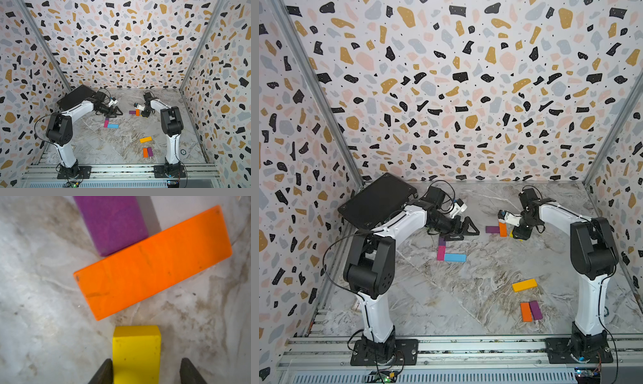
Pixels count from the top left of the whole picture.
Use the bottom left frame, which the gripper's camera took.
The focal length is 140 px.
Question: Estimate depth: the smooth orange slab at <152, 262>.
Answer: 7.6 cm

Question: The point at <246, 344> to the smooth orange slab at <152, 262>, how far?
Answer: 10.4 cm

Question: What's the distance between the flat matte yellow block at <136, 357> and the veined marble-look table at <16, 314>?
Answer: 7.9 cm

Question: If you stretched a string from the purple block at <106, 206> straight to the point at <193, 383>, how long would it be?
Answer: 9.5 cm

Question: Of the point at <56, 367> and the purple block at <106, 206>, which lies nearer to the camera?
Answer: the purple block at <106, 206>

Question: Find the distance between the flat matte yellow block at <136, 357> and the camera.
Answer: 8.5 cm

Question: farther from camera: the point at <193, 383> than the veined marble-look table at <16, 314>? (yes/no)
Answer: no

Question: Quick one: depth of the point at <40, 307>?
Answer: 9.8 cm

